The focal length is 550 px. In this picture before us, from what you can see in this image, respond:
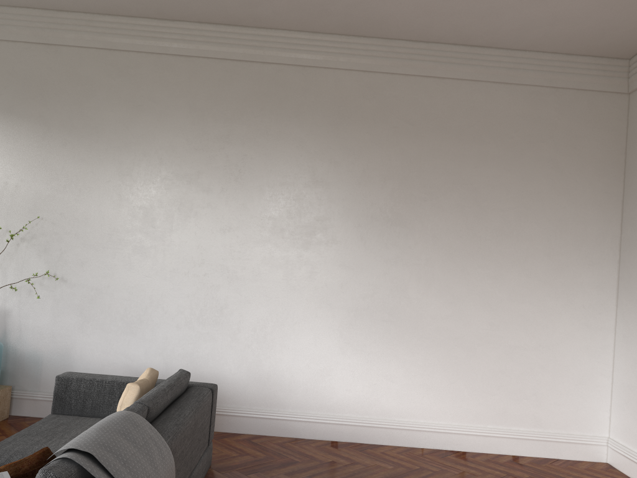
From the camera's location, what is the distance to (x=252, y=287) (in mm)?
5419

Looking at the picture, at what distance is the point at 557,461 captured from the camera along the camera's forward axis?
5.27 m

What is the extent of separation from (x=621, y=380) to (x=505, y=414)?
1.13m

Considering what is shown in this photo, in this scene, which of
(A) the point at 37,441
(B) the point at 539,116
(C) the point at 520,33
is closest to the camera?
(A) the point at 37,441

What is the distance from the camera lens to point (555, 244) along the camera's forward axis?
547 cm

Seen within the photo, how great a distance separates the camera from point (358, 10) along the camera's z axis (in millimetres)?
4980

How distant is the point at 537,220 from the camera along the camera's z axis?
5477 millimetres

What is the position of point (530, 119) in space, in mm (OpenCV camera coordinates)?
(2119, -1312, 5518)

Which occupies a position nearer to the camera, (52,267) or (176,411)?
(176,411)

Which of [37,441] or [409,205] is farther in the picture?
[409,205]

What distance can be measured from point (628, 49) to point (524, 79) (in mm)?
977

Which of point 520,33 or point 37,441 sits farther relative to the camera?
point 520,33

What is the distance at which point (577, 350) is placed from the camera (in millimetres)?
5429

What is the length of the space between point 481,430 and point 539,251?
1844mm

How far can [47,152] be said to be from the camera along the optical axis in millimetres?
5449

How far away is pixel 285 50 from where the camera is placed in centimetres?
549

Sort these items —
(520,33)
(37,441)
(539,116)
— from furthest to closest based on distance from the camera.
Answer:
(539,116), (520,33), (37,441)

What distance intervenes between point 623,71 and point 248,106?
3.77 metres

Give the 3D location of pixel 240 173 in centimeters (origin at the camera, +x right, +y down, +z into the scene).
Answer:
(-77, -76, 546)

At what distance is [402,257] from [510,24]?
7.71ft

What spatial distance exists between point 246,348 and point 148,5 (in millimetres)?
3407

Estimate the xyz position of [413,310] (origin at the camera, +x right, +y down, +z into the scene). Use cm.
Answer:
(93, 59, 542)

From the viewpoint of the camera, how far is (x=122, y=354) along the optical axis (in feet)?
17.6
